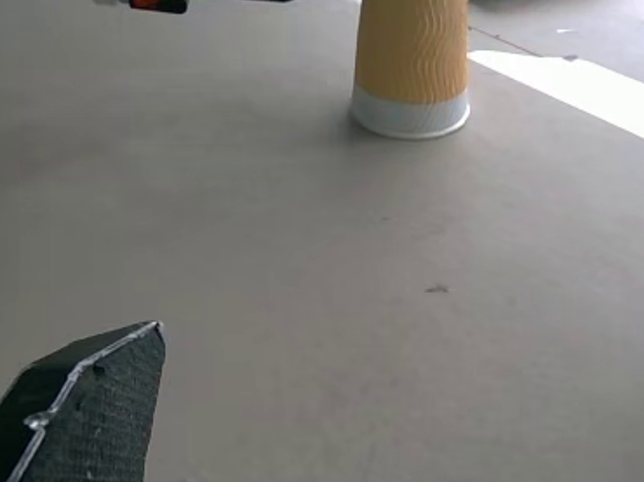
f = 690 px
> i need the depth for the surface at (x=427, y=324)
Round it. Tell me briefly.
Somewhere near 26 centimeters.
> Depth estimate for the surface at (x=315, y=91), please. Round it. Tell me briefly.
Close to 42 centimeters.
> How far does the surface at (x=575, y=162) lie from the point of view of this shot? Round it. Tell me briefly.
35 centimeters from the camera.
